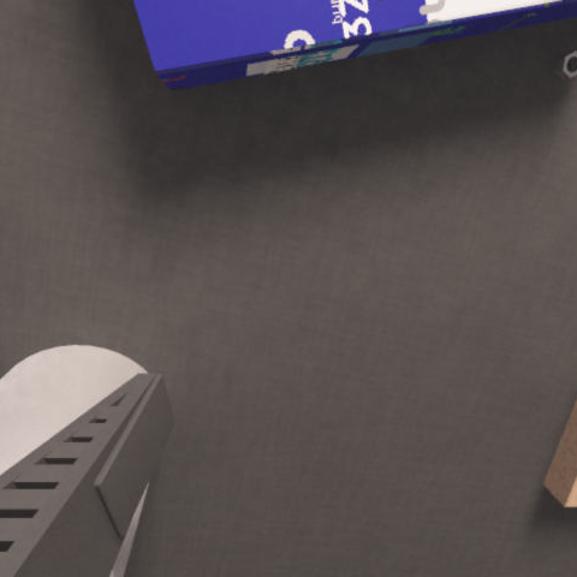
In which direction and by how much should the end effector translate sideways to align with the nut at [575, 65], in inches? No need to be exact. That's 4 inches to the right.
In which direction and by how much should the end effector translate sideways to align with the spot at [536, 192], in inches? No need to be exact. That's 4 inches to the right.
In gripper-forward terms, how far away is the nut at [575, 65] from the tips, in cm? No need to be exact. 15 centimetres more.
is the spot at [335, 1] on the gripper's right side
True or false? false
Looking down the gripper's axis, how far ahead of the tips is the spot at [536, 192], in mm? About 136 millimetres along the axis.
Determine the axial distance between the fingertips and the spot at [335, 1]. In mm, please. About 93 millimetres, forward only.
